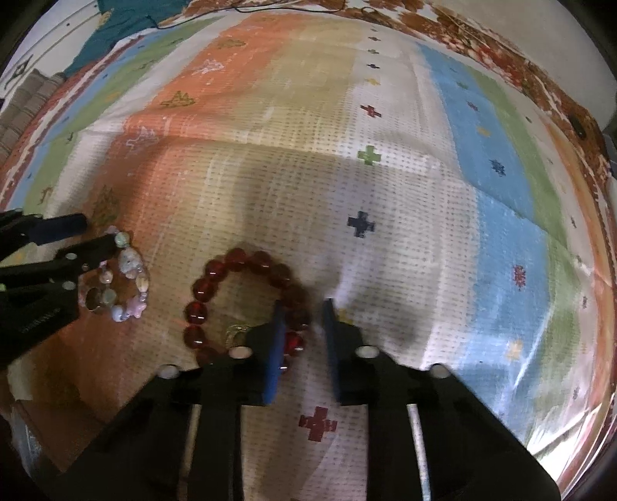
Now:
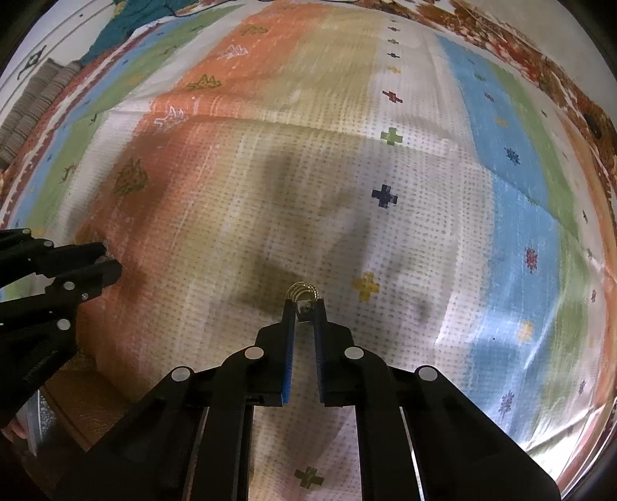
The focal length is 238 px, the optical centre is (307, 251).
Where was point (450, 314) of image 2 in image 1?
[433, 344]
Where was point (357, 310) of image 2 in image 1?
hidden
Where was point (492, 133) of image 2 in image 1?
[476, 145]
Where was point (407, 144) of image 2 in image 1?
[386, 163]
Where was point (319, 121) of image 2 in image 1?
[292, 141]
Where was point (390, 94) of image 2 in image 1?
[369, 109]
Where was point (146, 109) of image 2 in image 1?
[119, 129]
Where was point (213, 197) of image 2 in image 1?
[182, 229]
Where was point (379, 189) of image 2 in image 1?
[355, 216]
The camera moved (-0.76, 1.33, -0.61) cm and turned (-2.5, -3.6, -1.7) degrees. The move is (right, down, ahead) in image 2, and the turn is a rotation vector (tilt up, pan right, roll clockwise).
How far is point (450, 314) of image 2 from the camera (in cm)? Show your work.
Same point in image 1: (433, 344)
Lens distortion: too large to triangulate
Estimated depth ≈ 11.8 cm
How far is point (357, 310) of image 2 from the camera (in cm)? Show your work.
Same point in image 1: hidden, so can't triangulate
Estimated depth ≈ 12.0 cm
